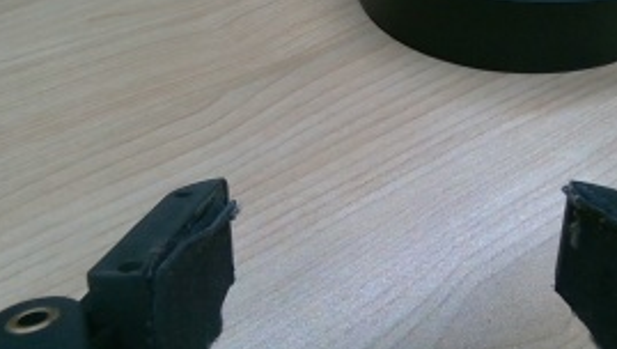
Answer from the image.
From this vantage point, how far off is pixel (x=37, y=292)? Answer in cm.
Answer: 15.3 cm
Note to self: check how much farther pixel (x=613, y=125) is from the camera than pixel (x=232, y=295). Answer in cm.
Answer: 2.2 cm
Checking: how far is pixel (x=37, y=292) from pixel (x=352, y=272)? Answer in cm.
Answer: 9.4 cm
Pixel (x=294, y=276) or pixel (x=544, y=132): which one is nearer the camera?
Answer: Pixel (x=294, y=276)
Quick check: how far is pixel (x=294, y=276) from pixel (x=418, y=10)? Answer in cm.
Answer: 11.5 cm
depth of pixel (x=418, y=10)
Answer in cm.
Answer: 19.2 cm
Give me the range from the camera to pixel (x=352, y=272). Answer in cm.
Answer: 14.3 cm
